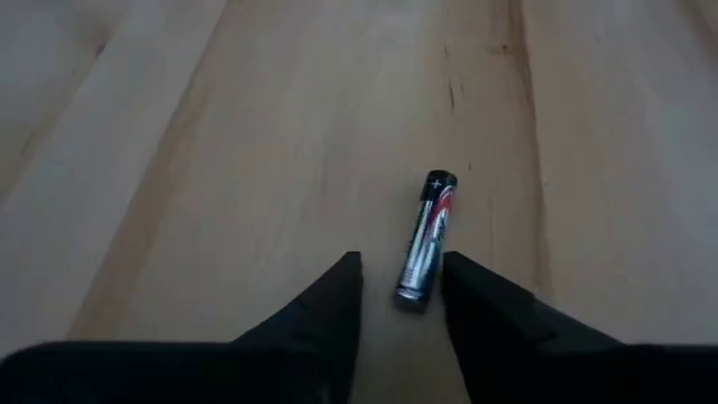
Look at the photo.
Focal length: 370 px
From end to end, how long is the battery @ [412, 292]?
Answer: 4.0cm
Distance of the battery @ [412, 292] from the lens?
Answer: 9.1cm
